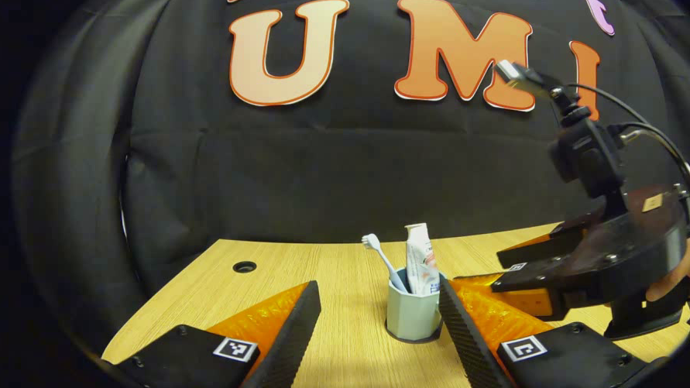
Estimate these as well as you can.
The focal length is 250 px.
So is point (381, 7) further from the camera than 20 cm, would you say? Answer yes or no.
Answer: yes
Quick sanity check: point (510, 214) more than 40 cm out from the camera? Answer yes or no.
Answer: yes
Calculate the distance from point (499, 224) to point (381, 7).
Answer: about 75.3 cm
What distance separates point (517, 200) from point (558, 34)?
Answer: about 62.5 cm
Calculate the distance from point (372, 85) to point (496, 131).
Answer: about 34.1 cm
Check whether the distance from the camera to point (517, 200) exceeds 100 cm. Answer yes or no.
Answer: no
What's the range from the camera to point (558, 34)?
Answer: about 36.3 cm
